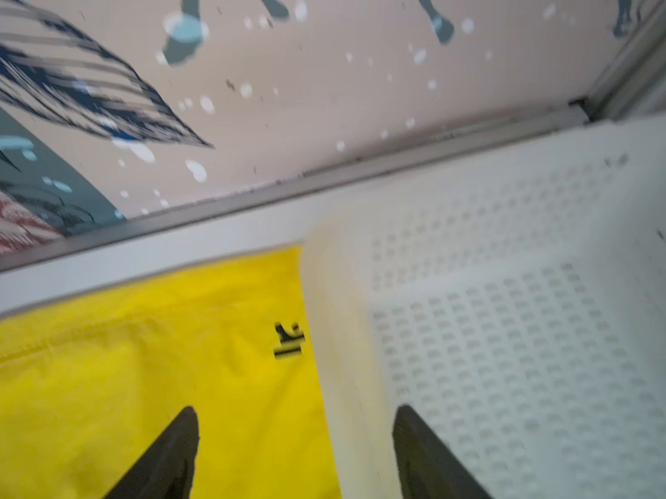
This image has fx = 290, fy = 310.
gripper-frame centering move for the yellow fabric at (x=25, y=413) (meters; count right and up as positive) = -0.251, -0.157
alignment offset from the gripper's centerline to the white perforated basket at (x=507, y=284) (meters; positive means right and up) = +0.181, -0.045
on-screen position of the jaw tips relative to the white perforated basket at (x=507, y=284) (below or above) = below
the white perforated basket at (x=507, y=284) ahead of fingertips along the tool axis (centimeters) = 14.6
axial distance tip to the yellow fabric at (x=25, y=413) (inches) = 4.7
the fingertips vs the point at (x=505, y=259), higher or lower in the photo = lower
